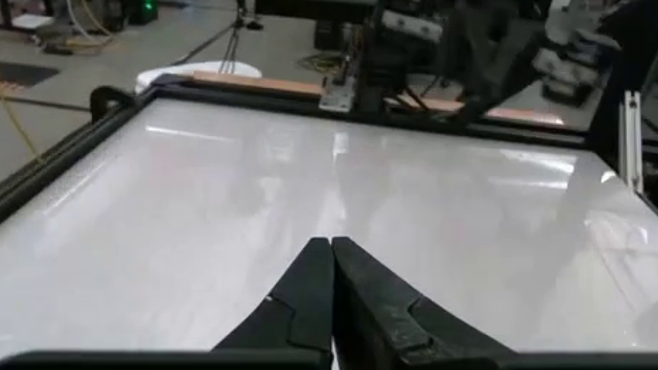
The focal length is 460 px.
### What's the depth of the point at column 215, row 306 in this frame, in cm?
37.3 centimetres

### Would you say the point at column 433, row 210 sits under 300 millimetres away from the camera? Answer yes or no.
no

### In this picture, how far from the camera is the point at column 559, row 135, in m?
0.769 metres

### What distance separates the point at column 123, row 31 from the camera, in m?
4.576 metres

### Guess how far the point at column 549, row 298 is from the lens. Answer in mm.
436 millimetres

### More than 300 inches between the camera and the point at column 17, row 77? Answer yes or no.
no

